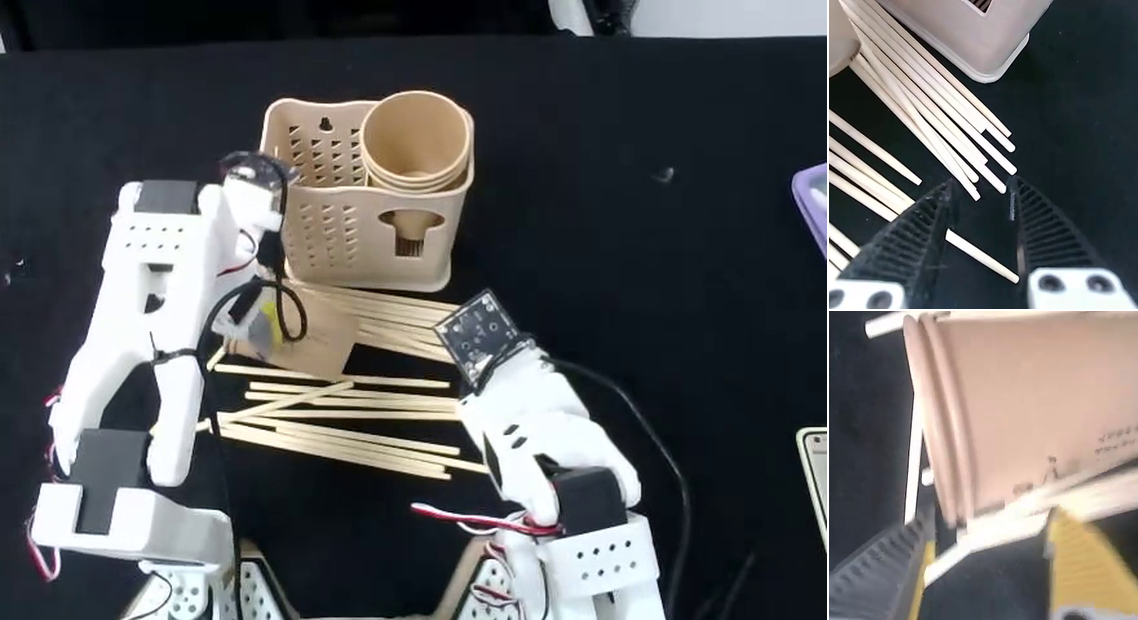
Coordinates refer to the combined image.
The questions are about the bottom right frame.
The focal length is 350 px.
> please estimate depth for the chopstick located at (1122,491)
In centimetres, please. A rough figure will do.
Around 20 centimetres.
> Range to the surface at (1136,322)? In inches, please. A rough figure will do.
Roughly 5 inches from the viewpoint.
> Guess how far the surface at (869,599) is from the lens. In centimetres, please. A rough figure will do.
About 8 centimetres.
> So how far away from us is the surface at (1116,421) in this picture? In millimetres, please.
That's 124 millimetres.
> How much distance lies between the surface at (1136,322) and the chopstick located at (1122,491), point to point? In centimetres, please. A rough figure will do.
That's roughly 10 centimetres.
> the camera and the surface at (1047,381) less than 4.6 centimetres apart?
No.
